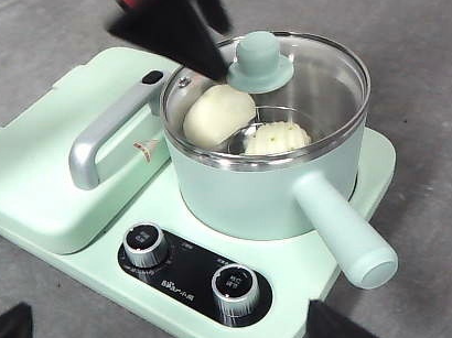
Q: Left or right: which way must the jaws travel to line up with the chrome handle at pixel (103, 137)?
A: left
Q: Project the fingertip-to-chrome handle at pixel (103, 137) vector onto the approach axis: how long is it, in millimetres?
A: 304
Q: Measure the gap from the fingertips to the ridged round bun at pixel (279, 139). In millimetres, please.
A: 277
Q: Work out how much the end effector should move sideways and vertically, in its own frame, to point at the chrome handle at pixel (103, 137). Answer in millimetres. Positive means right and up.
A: [-55, -30]
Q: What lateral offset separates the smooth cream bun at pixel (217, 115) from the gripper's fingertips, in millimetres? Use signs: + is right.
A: 40
